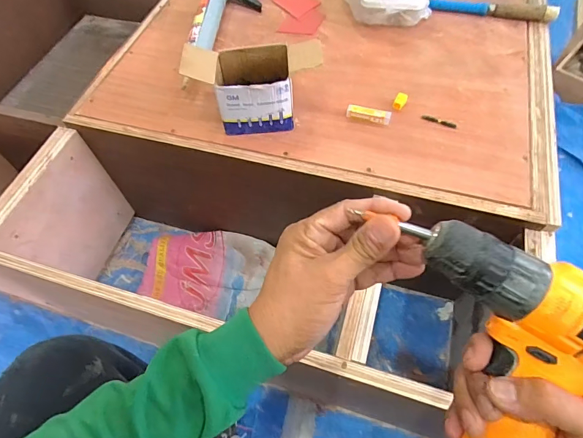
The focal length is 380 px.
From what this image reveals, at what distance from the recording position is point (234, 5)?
845mm

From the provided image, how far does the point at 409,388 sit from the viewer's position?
0.46 m

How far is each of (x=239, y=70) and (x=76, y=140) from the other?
0.35 meters

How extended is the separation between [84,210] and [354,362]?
0.61 metres

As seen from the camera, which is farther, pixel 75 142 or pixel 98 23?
pixel 98 23

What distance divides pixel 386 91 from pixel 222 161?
33.4 cm

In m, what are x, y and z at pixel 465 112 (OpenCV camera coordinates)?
(0.306, -0.188, 0.680)

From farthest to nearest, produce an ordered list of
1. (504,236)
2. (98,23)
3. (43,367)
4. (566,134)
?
(98,23) → (566,134) → (504,236) → (43,367)

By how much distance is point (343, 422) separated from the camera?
0.72 m

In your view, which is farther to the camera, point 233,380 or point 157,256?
point 157,256

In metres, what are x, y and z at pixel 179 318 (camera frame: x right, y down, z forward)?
(-0.159, 0.139, 0.525)

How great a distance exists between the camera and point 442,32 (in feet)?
2.60

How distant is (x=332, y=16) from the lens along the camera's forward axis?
824 millimetres

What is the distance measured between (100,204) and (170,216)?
0.554 feet

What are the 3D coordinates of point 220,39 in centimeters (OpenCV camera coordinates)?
(-15.3, -38.0, 79.7)

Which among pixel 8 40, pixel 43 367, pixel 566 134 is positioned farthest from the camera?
pixel 8 40

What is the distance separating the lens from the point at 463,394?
11.56 inches

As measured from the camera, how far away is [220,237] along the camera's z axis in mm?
883

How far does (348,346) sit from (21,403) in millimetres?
355

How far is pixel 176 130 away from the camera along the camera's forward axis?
0.68 metres

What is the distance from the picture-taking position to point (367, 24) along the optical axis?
81.0 centimetres

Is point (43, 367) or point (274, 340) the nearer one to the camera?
point (274, 340)

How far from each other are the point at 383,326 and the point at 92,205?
0.67 m
